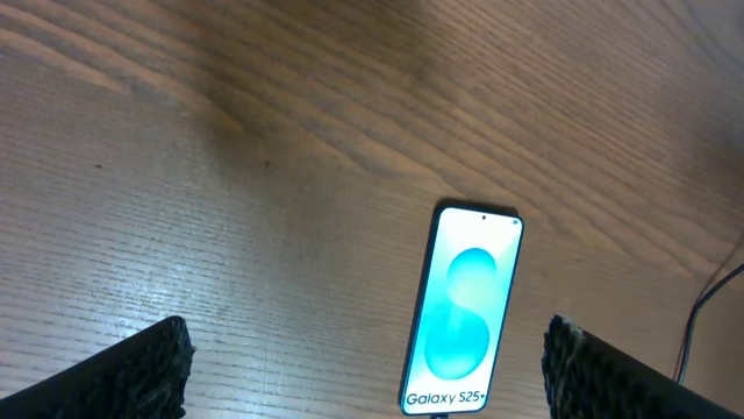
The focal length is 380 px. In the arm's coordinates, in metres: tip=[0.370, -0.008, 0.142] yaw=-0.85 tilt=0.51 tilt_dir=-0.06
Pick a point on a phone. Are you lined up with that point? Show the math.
Phone: at (473, 244)
Going straight down, the gripper lands at: (285, 241)
Error right in the image ≈ 0.132 m
Error up in the image ≈ -0.008 m
Image right, in the arm's axes = (cos(yaw), sin(yaw)) = (cos(-0.85), sin(-0.85)) = (0.660, -0.751)
Image up, in the arm's axes = (-sin(yaw), cos(yaw)) = (0.751, 0.660)
Move = error right × image right + error up × image up = 0.132 × (0.660, -0.751) + (-0.008) × (0.751, 0.660) = (0.081, -0.104) m
Goal = tip + move = (0.370, -0.008) + (0.081, -0.104) = (0.451, -0.112) m
Length of the move = √(0.081² + (-0.104)²) = 0.132 m
Lined up (within 0.02 m)? 0.132 ≥ 0.02, so no
